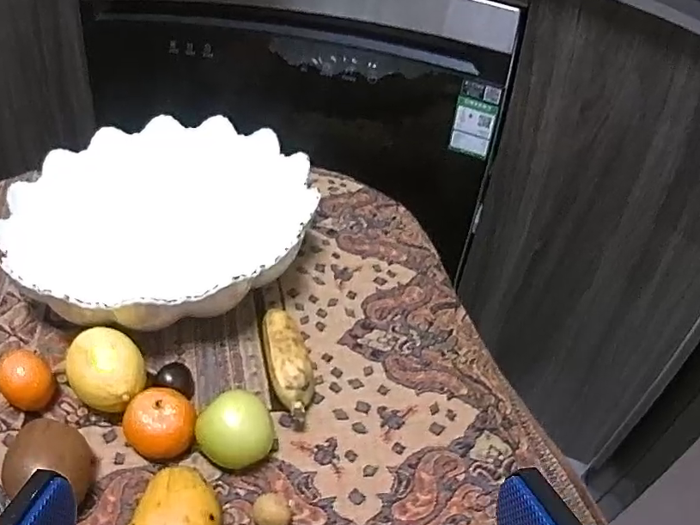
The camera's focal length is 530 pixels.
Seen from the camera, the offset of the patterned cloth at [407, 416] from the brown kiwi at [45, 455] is 22.6cm right, 1.3cm up and 7.6cm forward.
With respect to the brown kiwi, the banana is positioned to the right in the frame.
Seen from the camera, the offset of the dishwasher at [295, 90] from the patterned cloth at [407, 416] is 7.2cm left, 34.3cm up and 23.7cm forward.
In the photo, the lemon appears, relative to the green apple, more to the left.
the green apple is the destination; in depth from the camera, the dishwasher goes closer
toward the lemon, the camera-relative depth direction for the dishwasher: closer
